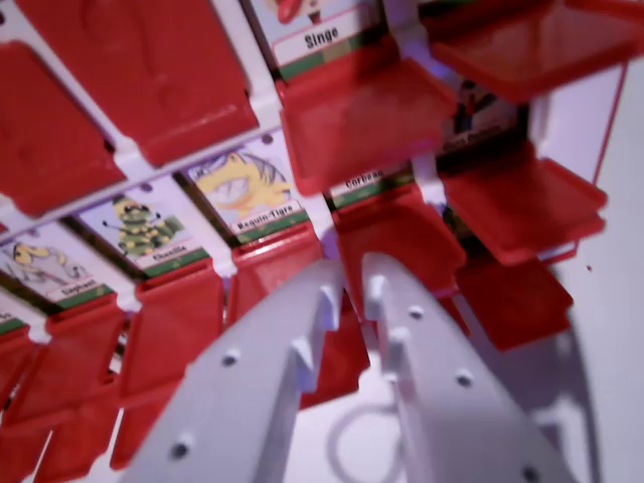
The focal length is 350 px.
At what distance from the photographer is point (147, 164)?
7.6cm

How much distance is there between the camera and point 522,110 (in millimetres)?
94

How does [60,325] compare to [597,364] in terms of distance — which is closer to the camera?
[60,325]

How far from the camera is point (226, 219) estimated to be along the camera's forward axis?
0.329 ft

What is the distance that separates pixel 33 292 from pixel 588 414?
20.2 cm

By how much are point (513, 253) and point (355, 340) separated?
5.9cm

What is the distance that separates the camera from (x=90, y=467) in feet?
0.376

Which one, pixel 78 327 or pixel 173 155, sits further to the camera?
pixel 78 327

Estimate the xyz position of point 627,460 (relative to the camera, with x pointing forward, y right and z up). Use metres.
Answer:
(0.133, 0.120, -0.092)

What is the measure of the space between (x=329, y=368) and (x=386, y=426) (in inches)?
2.39

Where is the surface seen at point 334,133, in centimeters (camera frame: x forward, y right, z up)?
(5.7, 0.2, 1.6)

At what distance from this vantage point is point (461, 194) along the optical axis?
3.50 inches

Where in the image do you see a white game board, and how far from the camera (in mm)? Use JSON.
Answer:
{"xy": [128, 153], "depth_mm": 74}

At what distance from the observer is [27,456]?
123 millimetres

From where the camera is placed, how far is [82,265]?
9.5cm

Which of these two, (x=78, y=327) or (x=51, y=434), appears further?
(x=51, y=434)

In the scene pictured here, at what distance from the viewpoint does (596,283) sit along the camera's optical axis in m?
0.137
